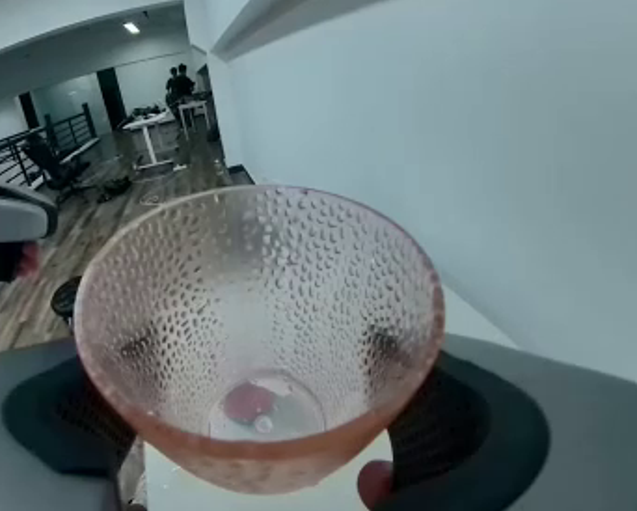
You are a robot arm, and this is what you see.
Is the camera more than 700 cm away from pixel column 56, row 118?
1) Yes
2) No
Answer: 2
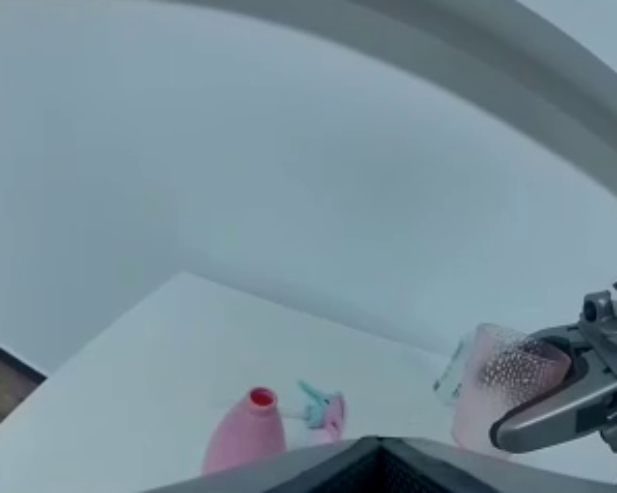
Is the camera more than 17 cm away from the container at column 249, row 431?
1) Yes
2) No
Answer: 1
